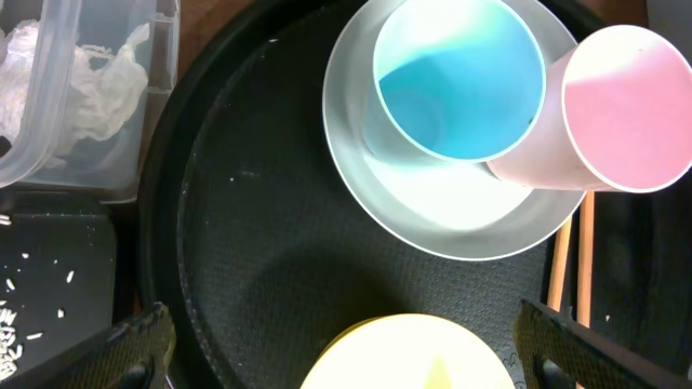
Gripper-frame vertical error to the yellow bowl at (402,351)? Measure in cm. Down: 7.5 cm
how far in front of the tool tip is the yellow bowl, along the approach
Measure in cm. About 5.2 cm
Which side would I find the yellow bowl on relative to my fingers, left or right? Right
